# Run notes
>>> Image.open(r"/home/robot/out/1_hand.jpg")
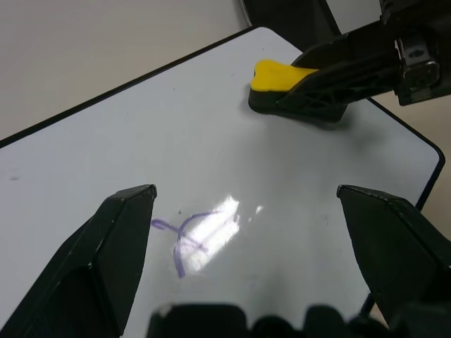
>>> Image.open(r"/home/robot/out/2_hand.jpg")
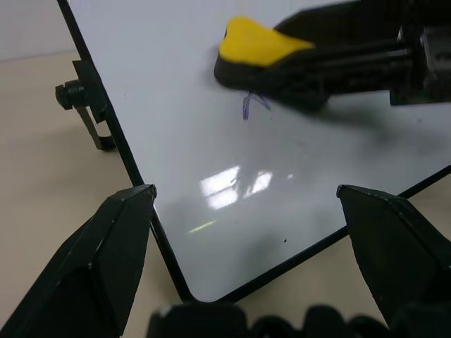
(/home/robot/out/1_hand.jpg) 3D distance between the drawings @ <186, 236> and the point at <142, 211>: 5.7 centimeters
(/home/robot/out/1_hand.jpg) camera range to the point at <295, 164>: 18.1 centimeters
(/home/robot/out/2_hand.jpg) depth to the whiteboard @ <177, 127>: 14.6 centimeters
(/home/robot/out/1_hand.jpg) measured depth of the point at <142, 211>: 8.8 centimeters
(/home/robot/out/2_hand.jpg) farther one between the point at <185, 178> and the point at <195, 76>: the point at <195, 76>
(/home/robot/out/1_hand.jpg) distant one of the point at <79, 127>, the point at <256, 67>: the point at <256, 67>
